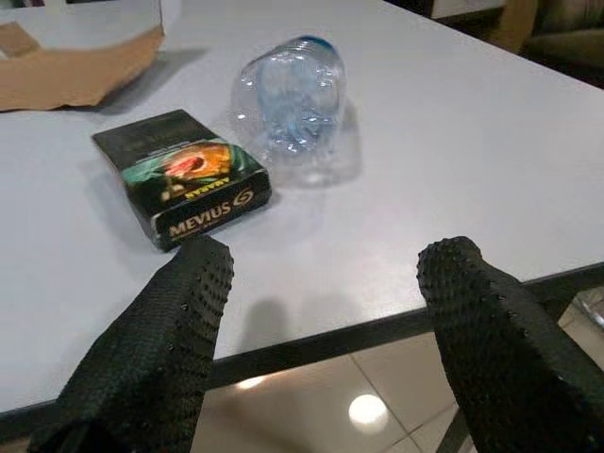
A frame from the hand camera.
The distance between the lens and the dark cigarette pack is 175 millimetres.
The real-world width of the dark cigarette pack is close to 56 millimetres.
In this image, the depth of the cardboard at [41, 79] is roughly 331 millimetres.
